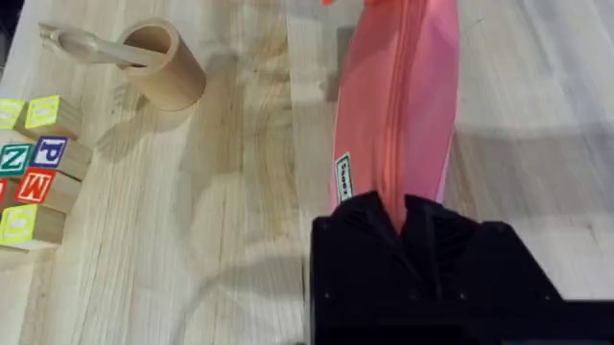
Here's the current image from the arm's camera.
From where this photo was taken, how far away is pixel x=597, y=269? Answer: 9.5 inches
Find the distance between pixel x=266, y=308 and the camera. Answer: 10.2 inches
How far is pixel x=489, y=84 from where the picture was taken? Answer: 11.9 inches
What distance separates pixel x=327, y=194 from pixel x=597, y=269? Answer: 7.7 inches
